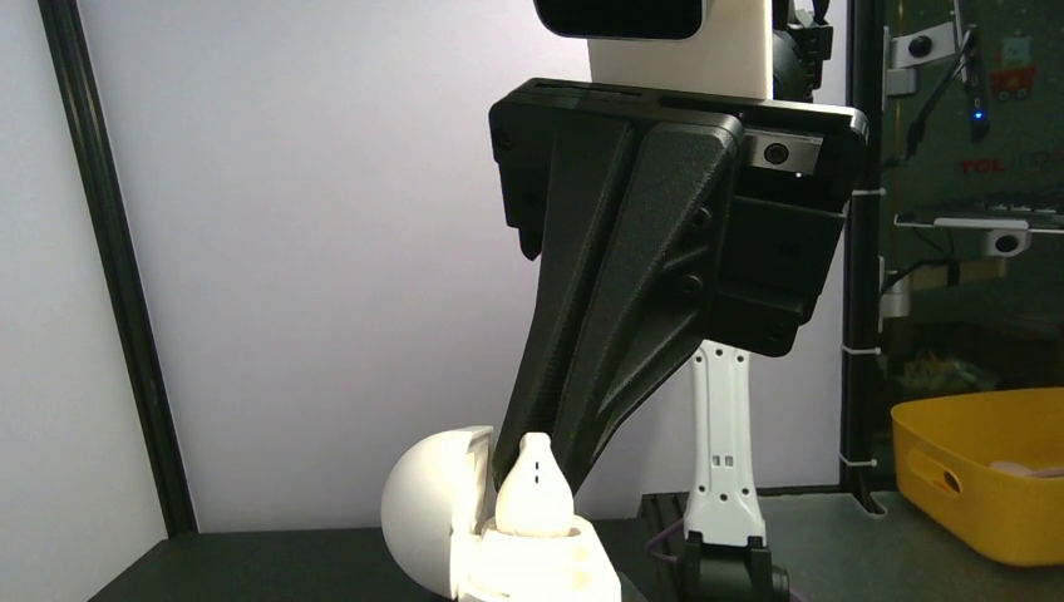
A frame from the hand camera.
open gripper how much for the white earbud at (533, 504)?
My estimate is 1.4 cm.
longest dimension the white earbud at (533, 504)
2.0 cm end to end.
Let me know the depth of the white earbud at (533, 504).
Maybe 11.0 cm.
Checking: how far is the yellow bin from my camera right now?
Looks like 74.6 cm.
